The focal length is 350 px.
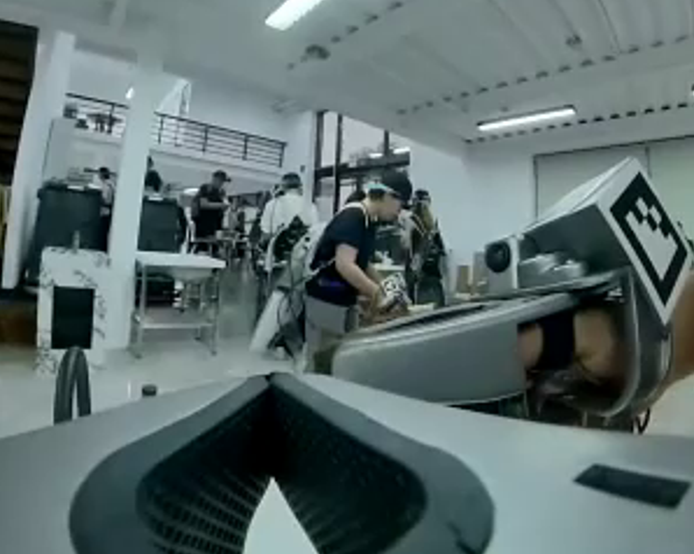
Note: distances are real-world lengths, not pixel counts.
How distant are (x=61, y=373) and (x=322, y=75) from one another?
3.907 metres

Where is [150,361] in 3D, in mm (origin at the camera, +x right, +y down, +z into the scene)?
(-1489, 723, 2504)

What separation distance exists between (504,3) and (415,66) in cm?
127.6

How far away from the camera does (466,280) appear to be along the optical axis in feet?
20.204

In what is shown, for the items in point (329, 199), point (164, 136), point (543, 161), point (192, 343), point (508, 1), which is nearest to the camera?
point (508, 1)

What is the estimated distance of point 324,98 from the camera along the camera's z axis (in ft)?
12.380

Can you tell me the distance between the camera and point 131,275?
254.6 centimetres

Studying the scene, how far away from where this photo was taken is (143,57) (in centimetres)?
229.8

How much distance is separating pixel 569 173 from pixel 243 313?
5159 millimetres

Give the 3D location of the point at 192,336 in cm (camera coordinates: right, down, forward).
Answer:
(-148.7, 63.0, 328.1)

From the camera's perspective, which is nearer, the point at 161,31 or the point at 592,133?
the point at 161,31

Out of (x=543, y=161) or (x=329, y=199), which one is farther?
(x=329, y=199)

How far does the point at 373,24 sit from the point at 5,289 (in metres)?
3.869

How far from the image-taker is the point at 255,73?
311.8 centimetres

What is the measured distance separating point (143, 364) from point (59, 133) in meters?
3.140

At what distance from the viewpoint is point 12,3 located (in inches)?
55.13

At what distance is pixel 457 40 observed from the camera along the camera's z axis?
276.1 cm

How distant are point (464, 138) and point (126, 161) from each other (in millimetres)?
5248

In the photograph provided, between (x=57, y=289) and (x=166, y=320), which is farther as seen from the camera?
(x=166, y=320)

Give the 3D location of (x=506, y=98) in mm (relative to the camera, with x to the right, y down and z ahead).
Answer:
(1994, -2023, 3791)

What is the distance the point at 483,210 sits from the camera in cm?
587.0

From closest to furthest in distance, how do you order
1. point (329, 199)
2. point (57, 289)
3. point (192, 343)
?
point (57, 289), point (192, 343), point (329, 199)

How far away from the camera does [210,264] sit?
2823 millimetres
